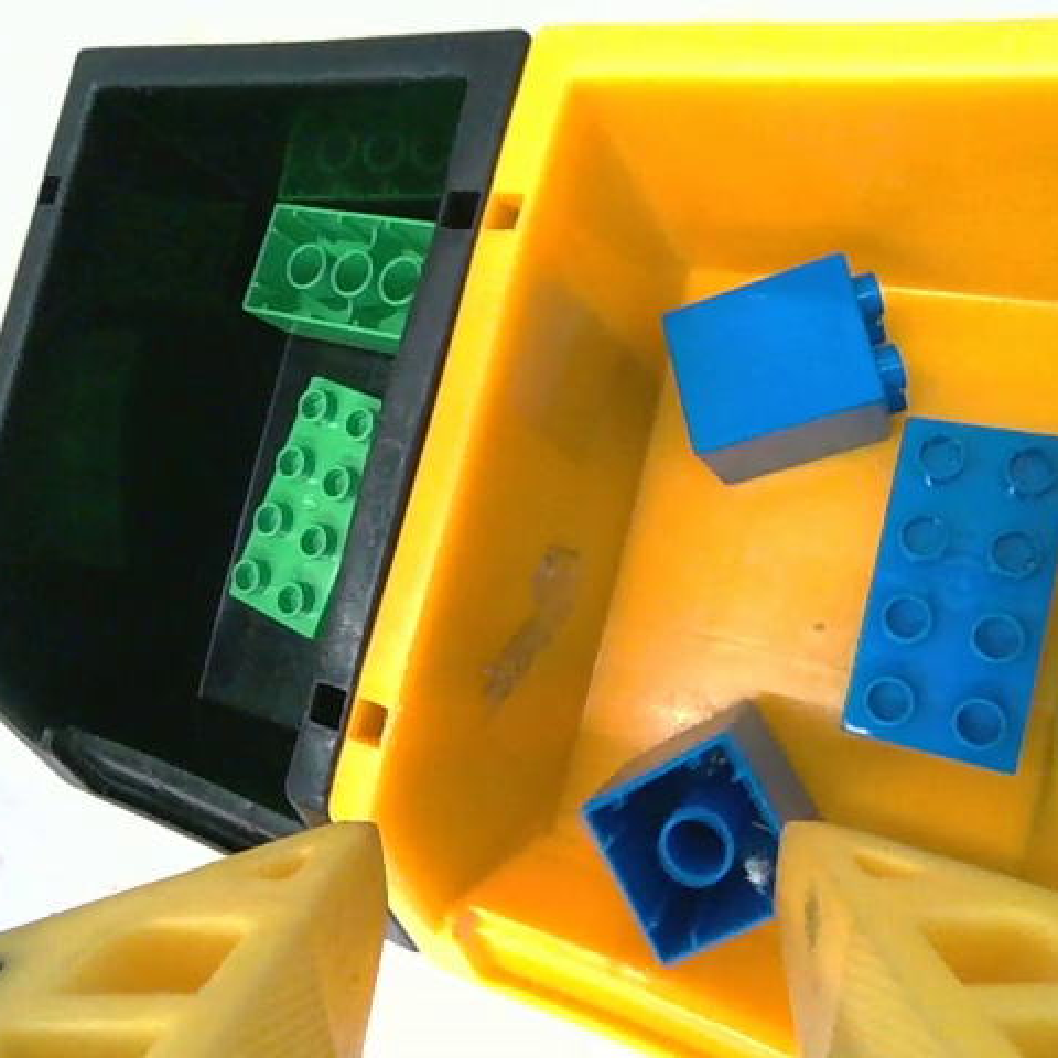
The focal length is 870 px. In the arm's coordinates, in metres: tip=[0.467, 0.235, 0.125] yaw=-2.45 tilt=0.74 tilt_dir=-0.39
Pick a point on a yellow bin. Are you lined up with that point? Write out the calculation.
Yellow bin: at (1056, 197)
Where the gripper would land if lowered vertically: (730, 800)
Offset right in the picture ~ 0.060 m
Offset up in the picture ~ 0.099 m
Picture right, in the arm's axes = (cos(yaw), sin(yaw)) = (cos(-2.45), sin(-2.45)) = (-0.770, -0.638)
Picture up, in the arm's axes = (-sin(yaw), cos(yaw)) = (0.638, -0.770)
Move = offset right * picture right + offset up * picture up = 0.060 * (-0.770, -0.638) + 0.099 * (0.638, -0.770) = (0.017, -0.115) m
Target = tip + move = (0.467, 0.235) + (0.017, -0.115) = (0.484, 0.120) m
Length of the move = sqrt(0.017**2 + (-0.115)**2) = 0.116 m
Lined up (within 0.02 m)? 0.116 >= 0.02, so no
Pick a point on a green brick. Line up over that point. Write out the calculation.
Green brick: at (289, 567)
Where the gripper would land if lowered vertically: (730, 800)
Offset right in the picture ~ -0.119 m
Offset up in the picture ~ 0.053 m
Picture right, in the arm's axes = (cos(yaw), sin(yaw)) = (cos(-2.45), sin(-2.45)) = (-0.770, -0.638)
Picture up, in the arm's axes = (-sin(yaw), cos(yaw)) = (0.638, -0.770)
Move = offset right * picture right + offset up * picture up = -0.119 * (-0.770, -0.638) + 0.053 * (0.638, -0.770) = (0.125, 0.035) m
Target = tip + move = (0.467, 0.235) + (0.125, 0.035) = (0.592, 0.270) m
Length of the move = sqrt(0.125**2 + 0.035**2) = 0.130 m
Lined up before the move (within 0.02 m)? 0.130 >= 0.02, so no
